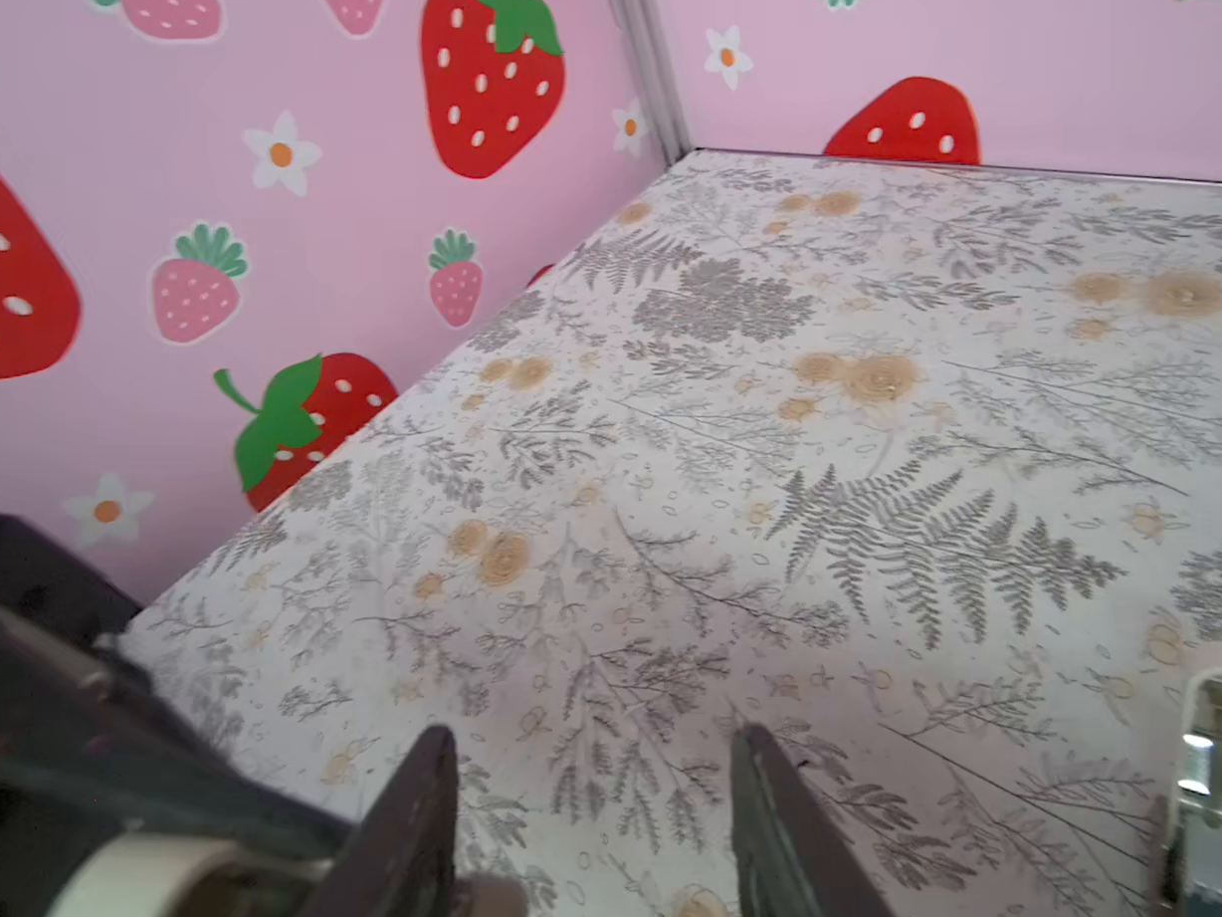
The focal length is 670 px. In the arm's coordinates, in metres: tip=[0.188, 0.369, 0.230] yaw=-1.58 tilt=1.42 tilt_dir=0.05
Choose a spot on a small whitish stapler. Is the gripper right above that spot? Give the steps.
Small whitish stapler: pixel (1214, 846)
Going straight down, the gripper lands: below the image
Gap right in the image ≈ 0.136 m
Gap up in the image ≈ 0.040 m
Image right, in the arm's axes = (cos(yaw), sin(yaw)) = (cos(-1.58), sin(-1.58)) = (-0.009, -1.000)
Image up, in the arm's axes = (-sin(yaw), cos(yaw)) = (1.000, -0.009)
Move = gap right × image right + gap up × image up = 0.136 × (-0.009, -1.000) + 0.040 × (1.000, -0.009) = (0.039, -0.136) m
Target = tip + move = (0.188, 0.369) + (0.039, -0.136) = (0.227, 0.233) m
Distance to move = √(0.039² + (-0.136)²) = 0.141 m
Lined up (within 0.02 m)? 0.141 ≥ 0.02, so no
